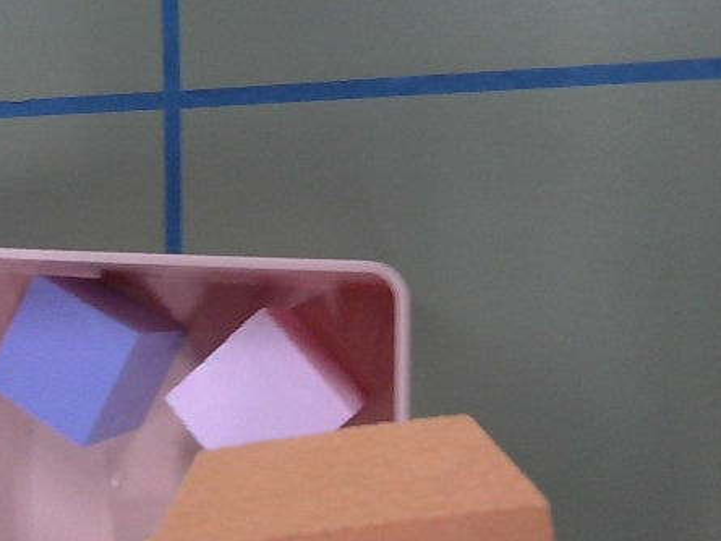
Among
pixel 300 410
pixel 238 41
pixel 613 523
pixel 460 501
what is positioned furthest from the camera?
pixel 238 41

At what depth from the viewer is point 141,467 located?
0.402 m

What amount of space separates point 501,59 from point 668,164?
0.095 metres

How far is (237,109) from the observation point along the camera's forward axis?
0.401m

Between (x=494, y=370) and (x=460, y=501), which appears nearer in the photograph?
(x=460, y=501)

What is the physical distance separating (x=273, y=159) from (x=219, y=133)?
34mm

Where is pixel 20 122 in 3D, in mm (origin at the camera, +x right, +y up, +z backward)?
(-198, 87, -420)

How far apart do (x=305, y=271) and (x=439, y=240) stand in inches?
4.29

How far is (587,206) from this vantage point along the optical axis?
37.4 cm

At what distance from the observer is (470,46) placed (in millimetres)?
383

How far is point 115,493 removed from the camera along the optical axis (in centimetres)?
40.4

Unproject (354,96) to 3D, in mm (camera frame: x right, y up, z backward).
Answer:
(-4, 92, -392)

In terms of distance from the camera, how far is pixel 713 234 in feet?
1.200

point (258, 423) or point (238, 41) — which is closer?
point (258, 423)

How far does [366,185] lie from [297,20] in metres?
0.098

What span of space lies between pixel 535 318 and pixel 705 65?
14.4 centimetres

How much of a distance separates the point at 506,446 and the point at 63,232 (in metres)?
0.267

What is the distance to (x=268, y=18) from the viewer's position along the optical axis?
1.311 feet

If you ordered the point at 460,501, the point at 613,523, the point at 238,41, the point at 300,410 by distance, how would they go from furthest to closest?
1. the point at 238,41
2. the point at 613,523
3. the point at 300,410
4. the point at 460,501

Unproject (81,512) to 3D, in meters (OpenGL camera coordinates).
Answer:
(-0.155, -0.135, -0.406)

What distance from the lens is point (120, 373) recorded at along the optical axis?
0.344 meters

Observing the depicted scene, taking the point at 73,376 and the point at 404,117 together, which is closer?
the point at 73,376

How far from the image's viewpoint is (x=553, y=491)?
37.4 centimetres
